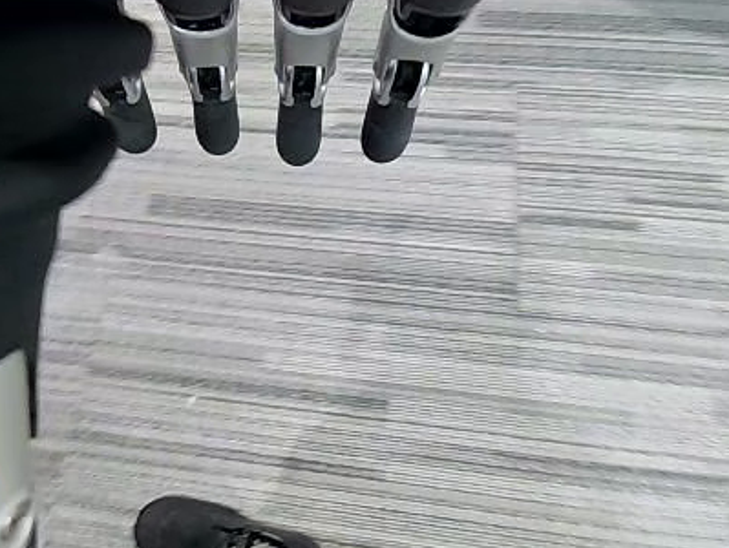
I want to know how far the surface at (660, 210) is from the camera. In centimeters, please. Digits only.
71.5

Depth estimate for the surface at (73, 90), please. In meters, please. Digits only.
0.059

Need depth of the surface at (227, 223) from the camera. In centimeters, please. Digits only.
66.1

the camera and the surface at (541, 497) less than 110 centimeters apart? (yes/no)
Yes.

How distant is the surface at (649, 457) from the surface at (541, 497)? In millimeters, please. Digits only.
112

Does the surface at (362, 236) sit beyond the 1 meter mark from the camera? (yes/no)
No.

